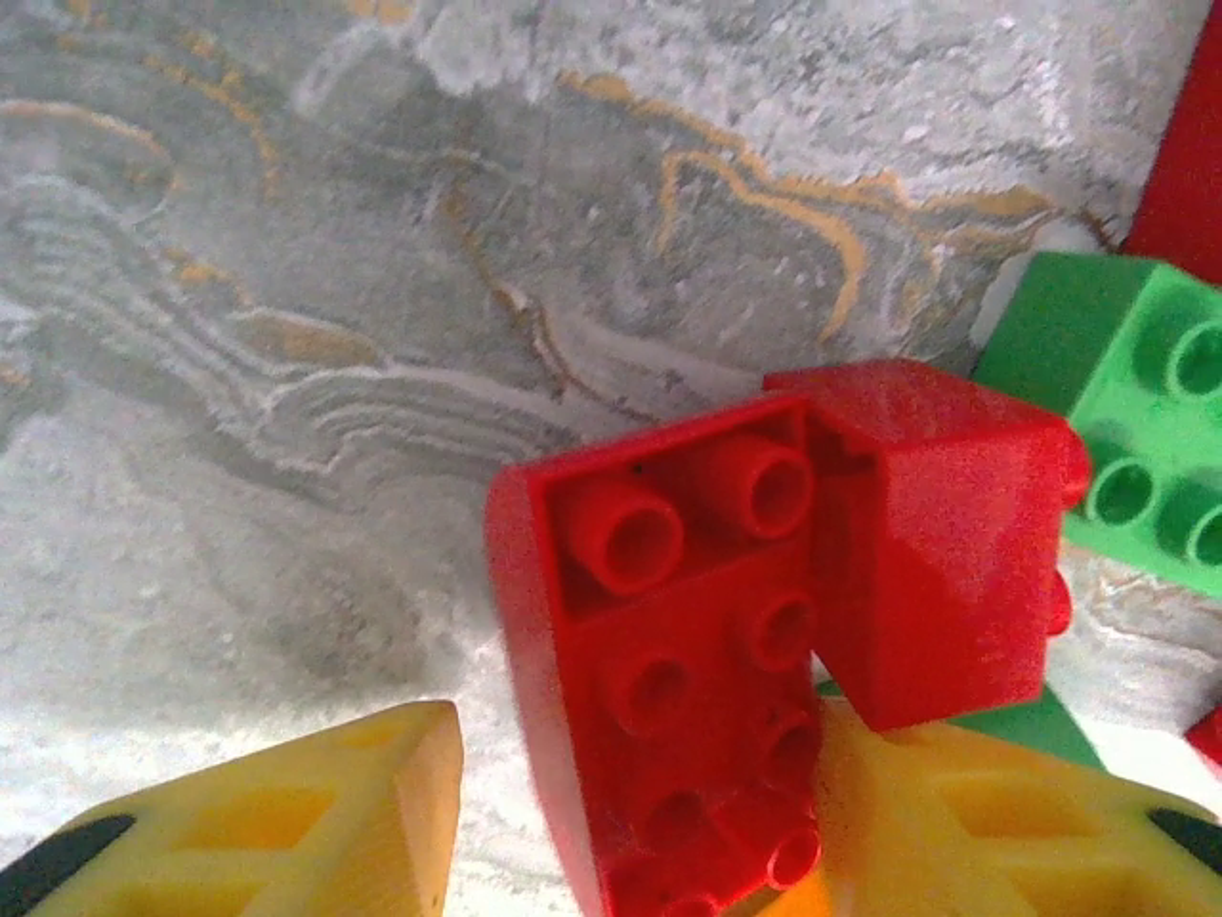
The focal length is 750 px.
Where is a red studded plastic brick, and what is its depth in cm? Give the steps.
Location: (948, 478)
Edges: (813, 555), (1065, 508)
Size in pixels = sqrt((1065 - 813)^2 + (555 - 508)^2) = 256 px
Actual size ≈ 2.4 cm
Depth = focal length * actual size / size in pixels = 750 * 2.4 / 256 = 7.0 cm
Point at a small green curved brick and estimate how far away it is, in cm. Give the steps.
Location: (1110, 339)
Edges: (1097, 256), (1097, 549)
Size in pixels = 549 - 256 = 293 px
Actual size ≈ 3.4 cm
Depth = focal length * actual size / size in pixels = 750 * 3.4 / 293 = 8.7 cm
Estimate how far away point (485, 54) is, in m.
0.079
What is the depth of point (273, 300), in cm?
8.3
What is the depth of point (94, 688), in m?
0.095
